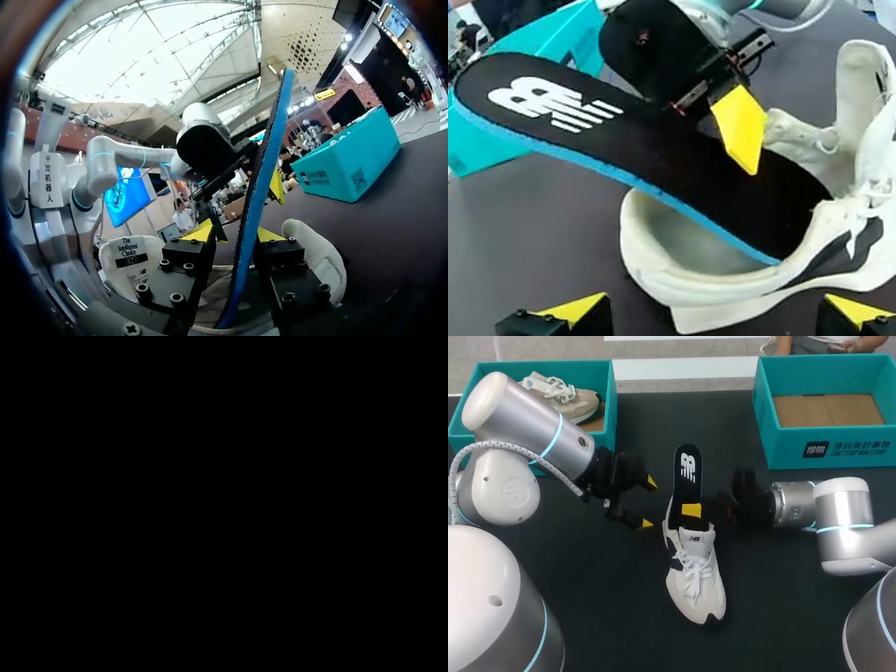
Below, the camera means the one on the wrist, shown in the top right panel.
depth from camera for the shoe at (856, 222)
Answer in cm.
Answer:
14.9 cm
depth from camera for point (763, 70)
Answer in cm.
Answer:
43.3 cm
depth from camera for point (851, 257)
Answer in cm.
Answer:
16.0 cm
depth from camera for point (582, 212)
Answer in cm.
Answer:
32.6 cm
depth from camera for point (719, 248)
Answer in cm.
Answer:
17.0 cm
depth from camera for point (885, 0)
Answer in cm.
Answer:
136.5 cm
